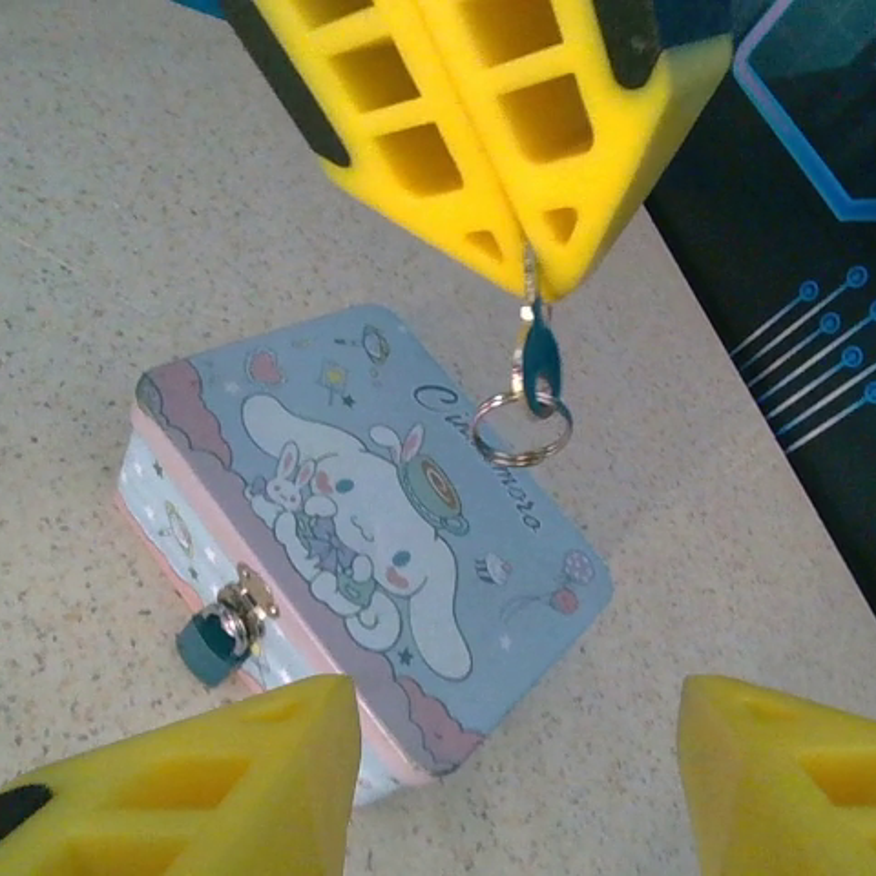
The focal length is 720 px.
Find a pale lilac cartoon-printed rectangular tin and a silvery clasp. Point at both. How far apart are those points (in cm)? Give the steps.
Pale lilac cartoon-printed rectangular tin: at (380, 530), depth: about 26.7 cm
Silvery clasp: at (247, 608), depth: about 25.0 cm
Offset in the image plane: about 5.1 cm
Depth offset = 26.7 - 25.0 = 1.7 cm
Total distance = sqrt(offset in the image plane^2 + depth offset^2) = sqrt(5.1^2 + 1.7^2) = 5.4 cm
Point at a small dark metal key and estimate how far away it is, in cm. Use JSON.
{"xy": [541, 353], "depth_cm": 10.5}
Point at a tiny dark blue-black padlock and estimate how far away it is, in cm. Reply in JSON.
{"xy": [207, 646], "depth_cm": 25.9}
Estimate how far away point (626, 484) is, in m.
0.48
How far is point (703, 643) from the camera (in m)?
0.44
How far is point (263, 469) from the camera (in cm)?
25.4
